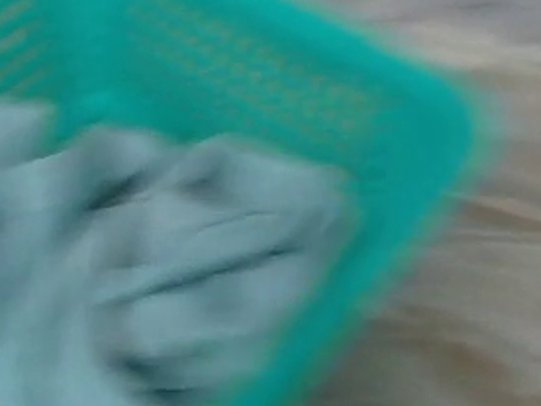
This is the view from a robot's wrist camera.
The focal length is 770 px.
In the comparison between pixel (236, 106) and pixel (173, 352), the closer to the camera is pixel (173, 352).
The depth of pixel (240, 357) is 331 millimetres.
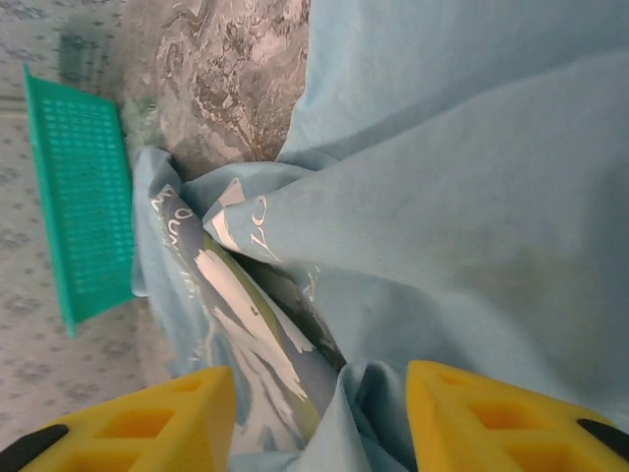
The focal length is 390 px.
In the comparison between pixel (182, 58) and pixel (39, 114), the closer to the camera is pixel (182, 58).
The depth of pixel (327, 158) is 180 millimetres.
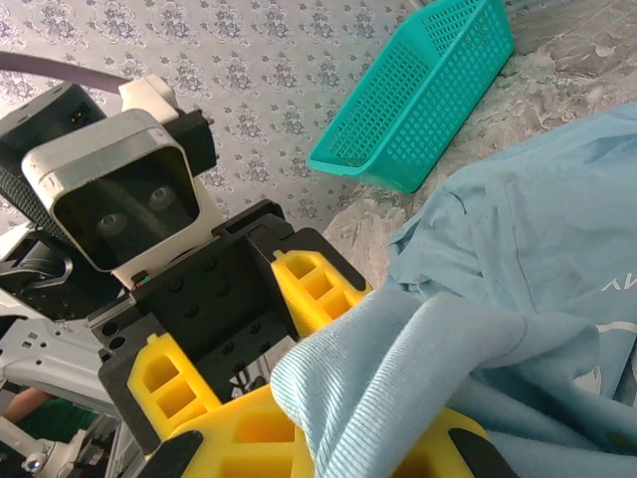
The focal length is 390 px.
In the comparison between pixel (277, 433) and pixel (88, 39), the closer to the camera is pixel (277, 433).
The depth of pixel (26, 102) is 609 millimetres.
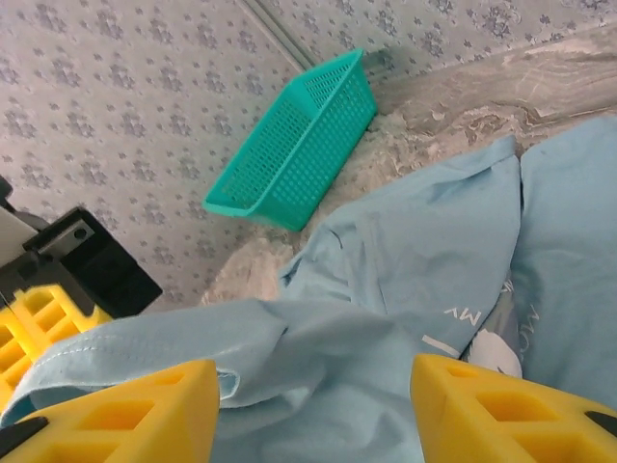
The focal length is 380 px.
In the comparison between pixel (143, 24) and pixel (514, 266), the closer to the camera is pixel (514, 266).
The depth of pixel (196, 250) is 802 millimetres.
